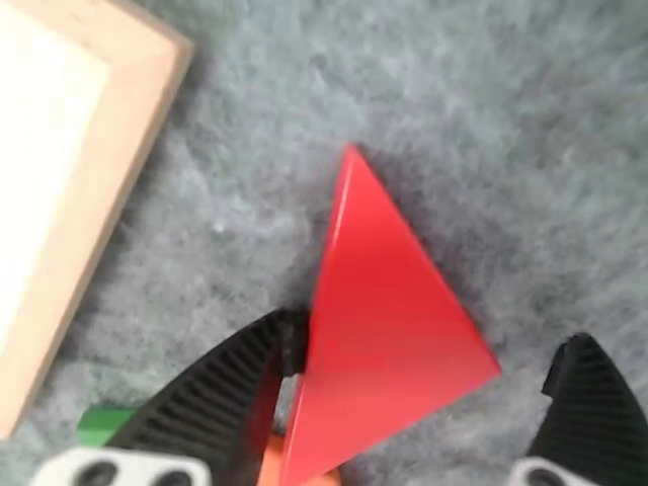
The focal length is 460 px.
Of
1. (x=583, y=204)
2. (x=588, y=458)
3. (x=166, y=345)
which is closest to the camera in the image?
(x=588, y=458)

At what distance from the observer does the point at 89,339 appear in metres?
0.120

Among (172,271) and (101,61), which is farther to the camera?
(172,271)

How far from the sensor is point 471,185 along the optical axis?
0.314 ft

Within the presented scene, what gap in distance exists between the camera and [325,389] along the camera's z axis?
0.113 metres

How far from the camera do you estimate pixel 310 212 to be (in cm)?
9.9

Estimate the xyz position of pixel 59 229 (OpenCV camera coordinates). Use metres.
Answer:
(-0.055, -0.003, 0.092)

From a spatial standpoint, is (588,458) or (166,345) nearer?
(588,458)

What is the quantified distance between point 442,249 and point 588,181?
0.033 meters

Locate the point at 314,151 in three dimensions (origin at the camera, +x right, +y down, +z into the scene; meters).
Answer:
(-0.004, -0.019, 0.093)

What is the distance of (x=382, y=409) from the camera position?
0.380ft

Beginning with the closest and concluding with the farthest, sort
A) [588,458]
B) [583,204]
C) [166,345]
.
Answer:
[588,458] < [583,204] < [166,345]

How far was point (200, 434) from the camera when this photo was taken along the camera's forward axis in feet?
0.261

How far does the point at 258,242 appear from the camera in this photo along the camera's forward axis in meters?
0.103

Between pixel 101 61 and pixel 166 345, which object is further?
pixel 166 345

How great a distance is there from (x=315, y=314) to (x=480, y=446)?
0.225ft

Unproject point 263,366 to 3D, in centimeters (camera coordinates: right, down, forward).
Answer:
(-1.5, 2.6, 9.6)

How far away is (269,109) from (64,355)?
0.288 ft

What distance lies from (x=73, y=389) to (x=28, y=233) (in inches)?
1.95

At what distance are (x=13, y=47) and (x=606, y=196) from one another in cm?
12.1

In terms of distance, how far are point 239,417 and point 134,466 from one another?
0.019 meters

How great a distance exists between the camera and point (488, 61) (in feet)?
0.281

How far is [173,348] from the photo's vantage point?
0.120 m
